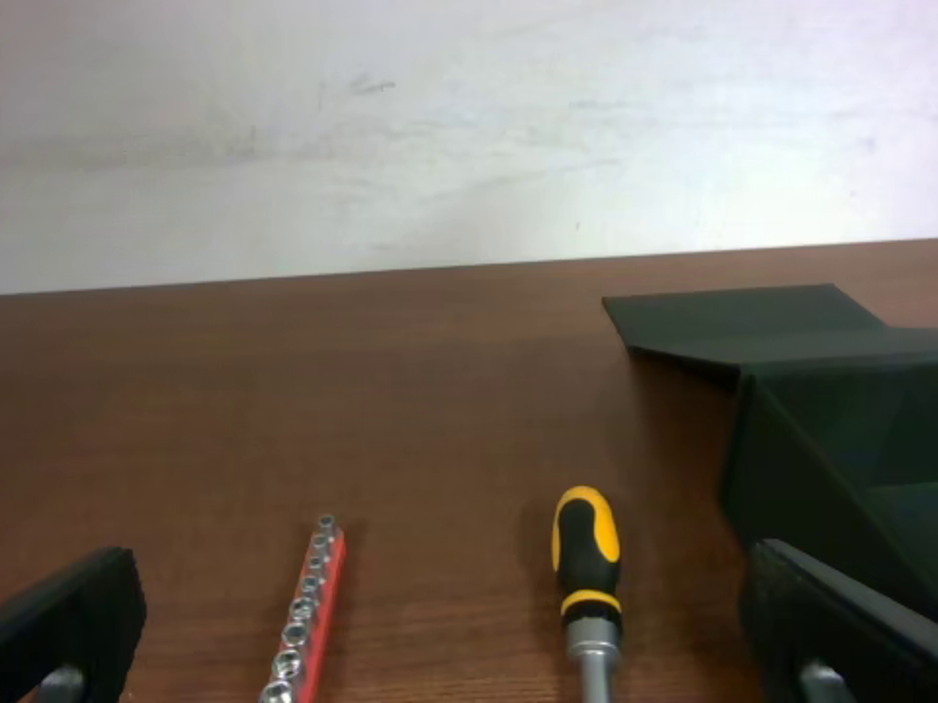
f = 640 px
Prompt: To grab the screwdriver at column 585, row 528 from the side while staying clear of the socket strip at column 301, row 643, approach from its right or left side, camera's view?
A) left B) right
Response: B)

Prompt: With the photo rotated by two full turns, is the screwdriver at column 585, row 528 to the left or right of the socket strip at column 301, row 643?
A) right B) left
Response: A)

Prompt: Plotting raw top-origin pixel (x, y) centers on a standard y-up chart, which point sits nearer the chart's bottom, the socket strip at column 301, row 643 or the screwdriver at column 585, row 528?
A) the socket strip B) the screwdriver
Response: B)

